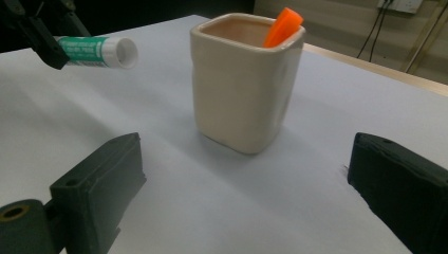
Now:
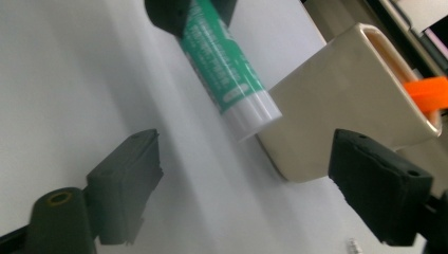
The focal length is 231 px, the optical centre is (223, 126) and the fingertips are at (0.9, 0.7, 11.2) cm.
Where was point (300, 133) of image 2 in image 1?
[224, 115]
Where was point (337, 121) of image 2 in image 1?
[231, 91]
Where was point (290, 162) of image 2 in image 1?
[238, 140]
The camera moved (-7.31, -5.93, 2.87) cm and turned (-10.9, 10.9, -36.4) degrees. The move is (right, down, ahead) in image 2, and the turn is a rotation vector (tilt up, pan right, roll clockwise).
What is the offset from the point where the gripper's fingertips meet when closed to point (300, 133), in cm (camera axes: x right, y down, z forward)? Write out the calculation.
Match in image 1: (224, 115)
Lens distortion: small
Corrected for the turn = (224, 115) rotated by (10.9, -10.9, 36.4) degrees = (202, 61)
Disparity in x = 202 - 300 = -98 px
Pixels from centre = 202 - 223 = -21 px
Depth = (focal length × move right - pixels from centre × move ahead) / disparity = (231 × (-7.31) - (-21) × 2.87) / (-98) = (-1688.61 - (-60.27)) / (-98) = -1628.34 / (-98) = 16.6 cm
Right of the camera = (x - centre x) × depth / focal length = (300 - 223) × 16.6 / 231 = 5.5 cm
Down from the camera = (y - centre y) × depth / focal length = (133 - 126) × 16.6 / 231 = 0.5 cm
Offset = (right, down, depth) - fingertips = (5.5, 0.5, 16.6) - (0.9, 0.7, 11.2) = (4.6, -0.2, 5.4) cm
Between the fingers? no
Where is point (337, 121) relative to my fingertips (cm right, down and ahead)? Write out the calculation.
Match in image 1: (231, 91)
Lens distortion: small
Corrected for the turn = (231, 91) rotated by (10.9, -10.9, 36.4) degrees = (223, 45)
Disparity in x = 223 - 337 = -114 px
Pixels from centre = 223 - 223 = 0 px
Depth = (focal length × move right - pixels from centre × move ahead) / disparity = (231 × (-7.31) - 0 × 2.87) / (-114) = (-1688.61 - 0) / (-114) = -1688.61 / (-114) = 14.8 cm
Right of the camera = (x - centre x) × depth / focal length = (337 - 223) × 14.8 / 231 = 7.3 cm
Down from the camera = (y - centre y) × depth / focal length = (121 - 126) × 14.8 / 231 = -0.3 cm
Offset = (right, down, depth) - fingertips = (7.3, -0.3, 14.8) - (0.9, 0.7, 11.2) = (6.4, -1.0, 3.6) cm
Between the fingers? no
